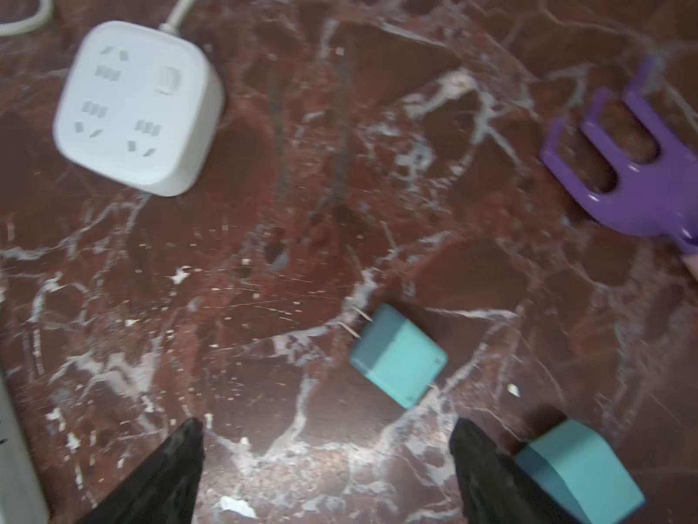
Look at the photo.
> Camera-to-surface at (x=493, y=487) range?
approx. 0.07 meters
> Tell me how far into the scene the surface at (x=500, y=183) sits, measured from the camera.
approx. 0.21 meters
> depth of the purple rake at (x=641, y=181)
approx. 0.20 meters
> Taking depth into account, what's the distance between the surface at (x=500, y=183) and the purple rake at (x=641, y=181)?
approx. 0.08 meters
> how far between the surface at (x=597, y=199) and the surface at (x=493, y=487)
approx. 0.20 meters
